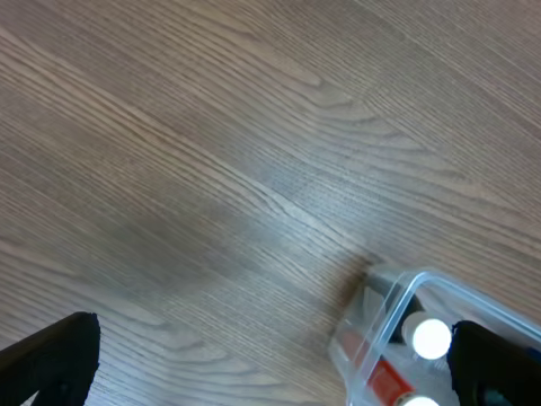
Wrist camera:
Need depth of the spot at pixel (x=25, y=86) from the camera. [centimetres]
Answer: approximately 33.2 centimetres
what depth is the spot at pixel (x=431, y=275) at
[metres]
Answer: approximately 0.386 metres
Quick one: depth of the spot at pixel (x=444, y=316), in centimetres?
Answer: approximately 38.9 centimetres
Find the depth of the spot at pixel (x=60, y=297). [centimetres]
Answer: approximately 33.8 centimetres
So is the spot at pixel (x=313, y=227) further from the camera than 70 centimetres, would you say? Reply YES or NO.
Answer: NO
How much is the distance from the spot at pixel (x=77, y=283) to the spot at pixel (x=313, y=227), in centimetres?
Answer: approximately 23.1 centimetres
